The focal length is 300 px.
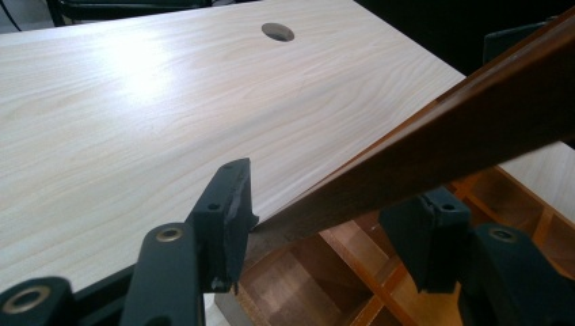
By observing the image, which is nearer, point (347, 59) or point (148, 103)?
point (148, 103)

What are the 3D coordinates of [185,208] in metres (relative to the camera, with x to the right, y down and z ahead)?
(-0.079, 0.035, 0.226)

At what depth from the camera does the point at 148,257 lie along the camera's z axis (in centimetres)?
6.1

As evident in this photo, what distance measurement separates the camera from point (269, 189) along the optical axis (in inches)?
10.11

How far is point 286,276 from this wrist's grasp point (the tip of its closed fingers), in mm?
123

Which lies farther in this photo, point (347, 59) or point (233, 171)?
point (347, 59)

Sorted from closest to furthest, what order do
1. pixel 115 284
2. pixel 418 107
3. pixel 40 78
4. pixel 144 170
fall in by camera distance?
pixel 115 284
pixel 144 170
pixel 40 78
pixel 418 107

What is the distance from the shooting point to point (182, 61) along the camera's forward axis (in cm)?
33.2

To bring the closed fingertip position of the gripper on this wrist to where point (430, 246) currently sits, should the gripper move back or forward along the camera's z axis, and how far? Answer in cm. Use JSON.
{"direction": "back", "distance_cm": 4.2}

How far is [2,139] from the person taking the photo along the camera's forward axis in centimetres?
22.2

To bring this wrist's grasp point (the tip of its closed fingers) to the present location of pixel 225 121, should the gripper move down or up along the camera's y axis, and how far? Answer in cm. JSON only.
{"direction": "up", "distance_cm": 4.9}

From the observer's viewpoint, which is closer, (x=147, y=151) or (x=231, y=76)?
(x=147, y=151)

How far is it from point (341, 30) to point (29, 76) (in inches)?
16.33

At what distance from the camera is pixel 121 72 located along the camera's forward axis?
0.975 feet

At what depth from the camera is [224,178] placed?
93mm

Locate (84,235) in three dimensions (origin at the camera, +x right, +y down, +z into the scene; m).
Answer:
(-0.136, 0.049, 0.196)

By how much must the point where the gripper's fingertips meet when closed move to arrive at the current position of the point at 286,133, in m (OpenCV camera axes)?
(-0.011, -0.038, 0.191)

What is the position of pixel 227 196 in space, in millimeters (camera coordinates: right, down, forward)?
(-17, 9, 82)

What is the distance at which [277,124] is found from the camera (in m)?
0.309

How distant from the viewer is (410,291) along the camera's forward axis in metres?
0.221

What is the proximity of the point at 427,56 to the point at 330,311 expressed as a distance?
479 mm

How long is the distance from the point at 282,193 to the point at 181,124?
11.6 cm

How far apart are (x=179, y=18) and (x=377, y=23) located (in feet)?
1.161

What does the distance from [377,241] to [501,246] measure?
0.200m

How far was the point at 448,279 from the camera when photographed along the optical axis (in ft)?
0.244

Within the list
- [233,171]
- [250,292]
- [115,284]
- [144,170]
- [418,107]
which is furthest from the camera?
[418,107]
